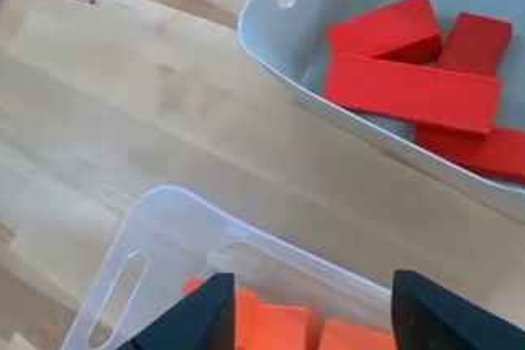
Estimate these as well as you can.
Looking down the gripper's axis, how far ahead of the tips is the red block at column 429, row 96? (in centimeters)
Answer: 18.9 cm
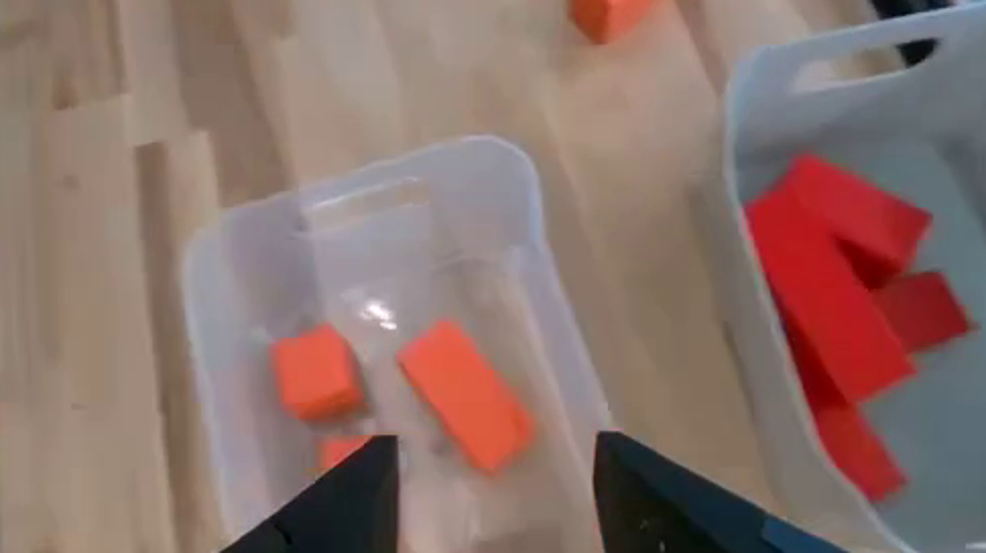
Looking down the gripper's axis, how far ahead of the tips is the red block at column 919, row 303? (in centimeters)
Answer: 18.0 cm
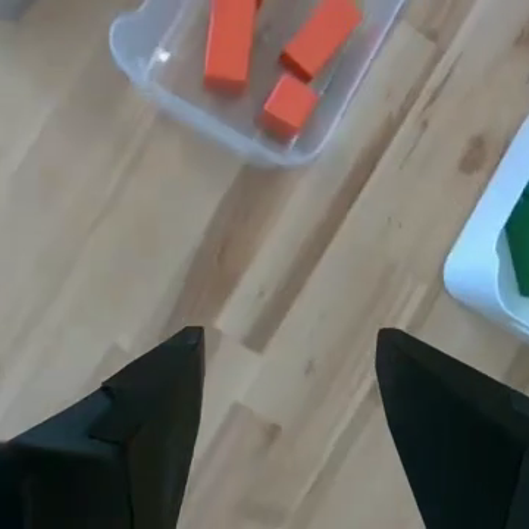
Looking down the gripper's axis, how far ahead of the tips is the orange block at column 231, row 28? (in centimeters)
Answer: 25.6 cm
